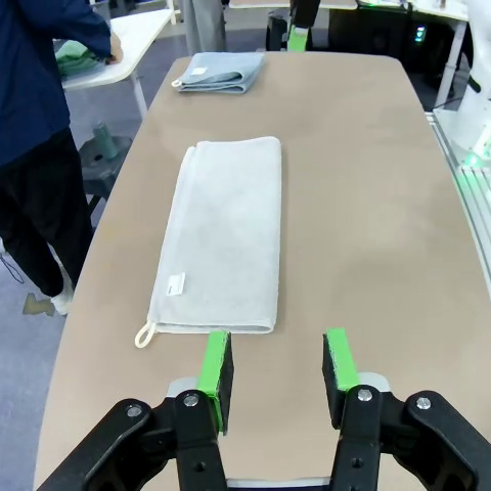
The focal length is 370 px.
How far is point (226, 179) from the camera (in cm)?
60.2
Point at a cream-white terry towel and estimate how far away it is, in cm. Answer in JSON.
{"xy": [216, 281], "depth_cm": 49.1}
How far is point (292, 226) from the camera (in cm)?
54.5
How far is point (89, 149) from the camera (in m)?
1.387
